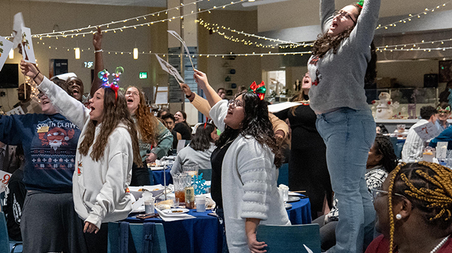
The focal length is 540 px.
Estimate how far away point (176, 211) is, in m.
3.740
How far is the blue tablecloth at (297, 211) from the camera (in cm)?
397.9
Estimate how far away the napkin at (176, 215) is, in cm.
359.6
